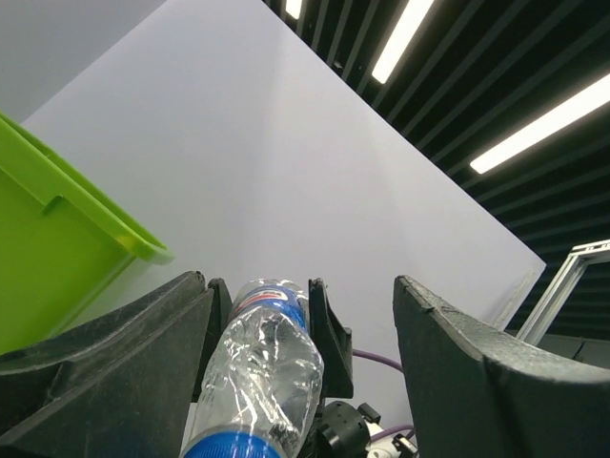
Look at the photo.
Operator: Camera-to-Pepsi bottle at column 258, row 382 range? Report lengths in m.
Robot: About 0.15 m.
Operator: Distance between the surface at column 86, row 259 and the Pepsi bottle at column 258, row 382 please
Report lengths in m.
Robot: About 0.38 m.
Operator: Estimate the distance between the camera and the surface at column 525, row 144. Report lengths in m.
Robot: About 2.38 m.
Operator: how far apart the surface at column 531, row 43 and the surface at column 355, row 106
Report lengths in m.
Robot: About 1.47 m.
Operator: In terms of distance from the camera, by what margin does the surface at column 578, row 343 exceed the surface at column 412, row 50? Report lengths in m.
Robot: About 1.67 m.
